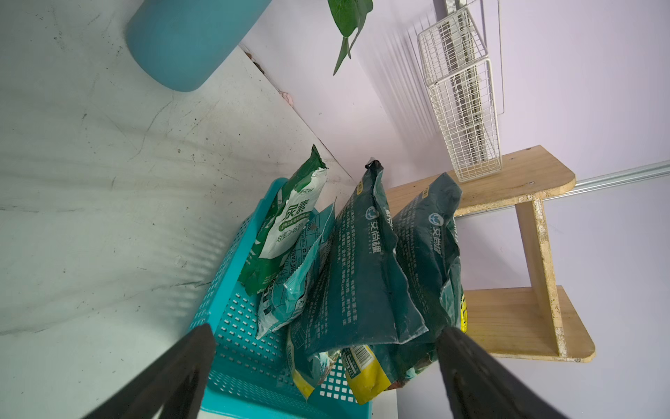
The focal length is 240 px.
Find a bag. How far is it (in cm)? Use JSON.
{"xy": [291, 207], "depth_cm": 27.6}
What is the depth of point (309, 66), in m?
0.52
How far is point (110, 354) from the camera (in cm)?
23.3
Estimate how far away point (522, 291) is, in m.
0.66
